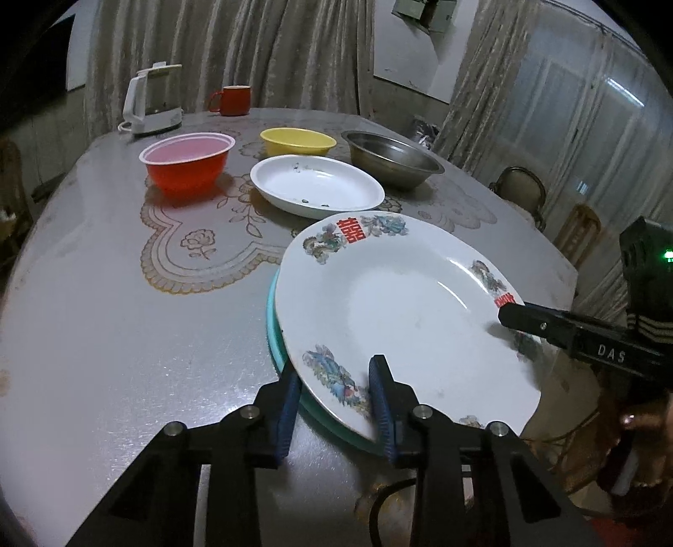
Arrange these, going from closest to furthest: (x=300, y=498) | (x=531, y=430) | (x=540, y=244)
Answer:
(x=300, y=498) → (x=531, y=430) → (x=540, y=244)

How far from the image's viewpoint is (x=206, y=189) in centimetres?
25.7

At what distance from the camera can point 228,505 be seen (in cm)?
4.1

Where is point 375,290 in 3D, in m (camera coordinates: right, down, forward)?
(0.030, -0.003, 0.187)

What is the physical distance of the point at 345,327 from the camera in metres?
0.15

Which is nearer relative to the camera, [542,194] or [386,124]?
[542,194]

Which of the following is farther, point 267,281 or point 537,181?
point 537,181

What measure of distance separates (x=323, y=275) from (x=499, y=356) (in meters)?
0.14

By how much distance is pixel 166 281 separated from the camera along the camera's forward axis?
16.8cm

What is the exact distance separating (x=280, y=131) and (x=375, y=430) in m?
0.43

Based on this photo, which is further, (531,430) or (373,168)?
(373,168)

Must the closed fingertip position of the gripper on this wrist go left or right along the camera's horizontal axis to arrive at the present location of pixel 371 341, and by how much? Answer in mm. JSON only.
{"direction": "right", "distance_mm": 23}

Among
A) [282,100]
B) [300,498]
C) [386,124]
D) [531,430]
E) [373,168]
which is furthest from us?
[386,124]

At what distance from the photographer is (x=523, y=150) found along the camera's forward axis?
163.5cm

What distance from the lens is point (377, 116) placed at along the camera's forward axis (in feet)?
7.02

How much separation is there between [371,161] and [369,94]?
1794 millimetres

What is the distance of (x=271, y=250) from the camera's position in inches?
8.46

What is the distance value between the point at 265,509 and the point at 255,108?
3.029 feet

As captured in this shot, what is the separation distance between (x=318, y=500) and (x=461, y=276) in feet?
0.66

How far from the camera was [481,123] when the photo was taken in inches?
69.85

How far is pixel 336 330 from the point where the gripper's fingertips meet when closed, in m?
0.02

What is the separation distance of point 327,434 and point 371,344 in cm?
6.1

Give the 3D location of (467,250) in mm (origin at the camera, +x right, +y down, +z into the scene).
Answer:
(123, -40, 216)

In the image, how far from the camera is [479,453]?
0.204 feet

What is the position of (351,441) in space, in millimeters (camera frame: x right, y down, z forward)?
(8, 76, 118)

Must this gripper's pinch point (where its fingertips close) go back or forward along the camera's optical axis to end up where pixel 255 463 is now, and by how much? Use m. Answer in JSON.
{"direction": "back", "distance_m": 0.066}

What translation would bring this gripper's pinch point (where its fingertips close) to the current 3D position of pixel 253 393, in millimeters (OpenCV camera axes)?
(-46, 21, 4)
